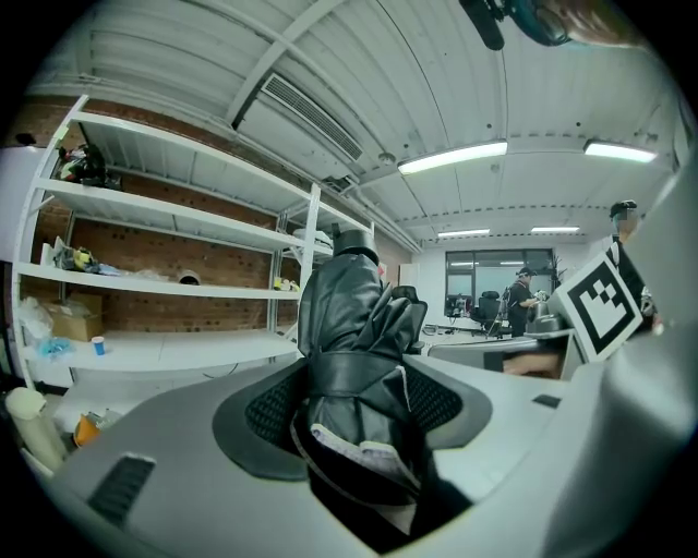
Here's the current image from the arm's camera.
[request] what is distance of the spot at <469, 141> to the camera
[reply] ~136 cm
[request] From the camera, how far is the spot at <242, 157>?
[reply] ~135 cm
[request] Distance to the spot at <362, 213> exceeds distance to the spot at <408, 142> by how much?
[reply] ~118 cm
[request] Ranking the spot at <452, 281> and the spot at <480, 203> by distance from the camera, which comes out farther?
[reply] The spot at <452, 281>
